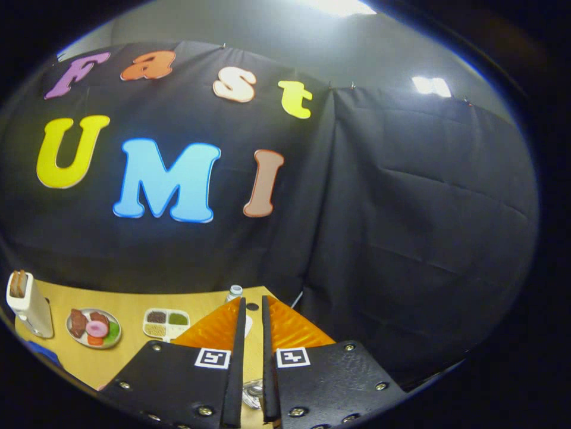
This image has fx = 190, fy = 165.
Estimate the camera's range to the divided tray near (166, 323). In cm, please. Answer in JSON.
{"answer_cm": 44.9}
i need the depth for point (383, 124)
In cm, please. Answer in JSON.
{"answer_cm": 72.5}
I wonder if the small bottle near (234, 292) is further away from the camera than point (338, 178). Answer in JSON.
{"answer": false}
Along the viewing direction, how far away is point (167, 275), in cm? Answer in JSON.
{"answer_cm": 62.7}
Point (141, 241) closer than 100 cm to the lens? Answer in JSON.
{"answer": true}
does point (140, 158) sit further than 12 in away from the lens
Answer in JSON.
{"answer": true}
